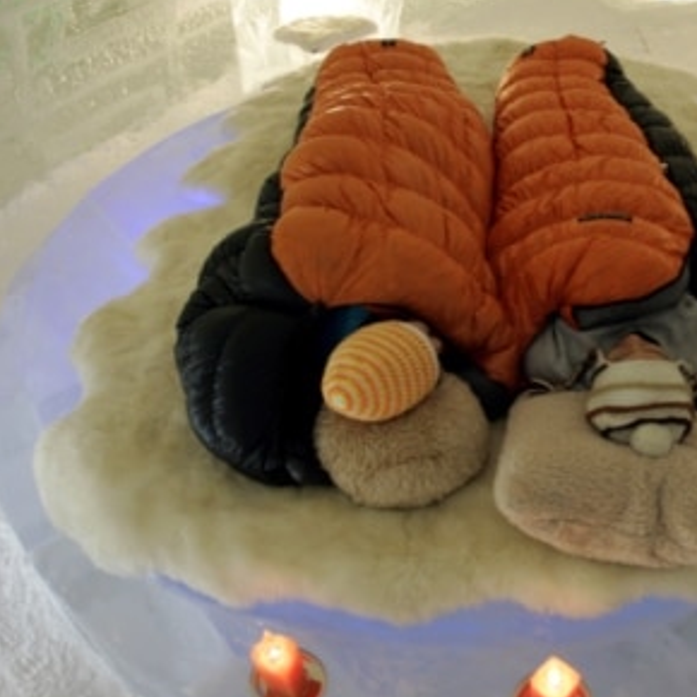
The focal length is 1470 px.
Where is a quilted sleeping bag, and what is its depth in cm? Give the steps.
Pixel: (344, 258)
Opposite edges: (229, 465), (450, 75)
Apparent span = √((450 - 229)² + (465 - 75)²) = 448 px
Real span ≈ 104.1 cm
Distance from the camera = focal length × real span / apparent span = 1470 × 104.1 / 448 = 341.6 cm
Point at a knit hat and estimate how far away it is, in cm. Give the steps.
Pixel: (642, 397)
Opposite edges: (616, 344), (666, 453)
Apparent span = √((666 - 616)² + (453 - 344)²) = 120 px
Real span ≈ 25.6 cm
Distance from the camera = focal length × real span / apparent span = 1470 × 25.6 / 120 = 313.6 cm
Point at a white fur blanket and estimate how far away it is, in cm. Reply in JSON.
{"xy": [340, 539], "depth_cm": 316.3}
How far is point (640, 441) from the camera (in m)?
3.089
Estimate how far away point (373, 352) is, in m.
3.099
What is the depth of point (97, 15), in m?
4.967
